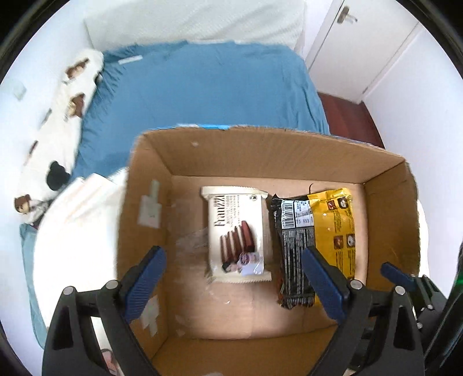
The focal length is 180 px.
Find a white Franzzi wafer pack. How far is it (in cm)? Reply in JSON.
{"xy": [235, 208], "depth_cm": 20.4}
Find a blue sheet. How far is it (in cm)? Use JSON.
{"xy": [182, 82], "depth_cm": 71.1}
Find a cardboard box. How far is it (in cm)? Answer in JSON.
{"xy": [242, 320], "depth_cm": 18.8}
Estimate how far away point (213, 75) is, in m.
0.751
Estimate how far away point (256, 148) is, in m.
0.166
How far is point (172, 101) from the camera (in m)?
0.669
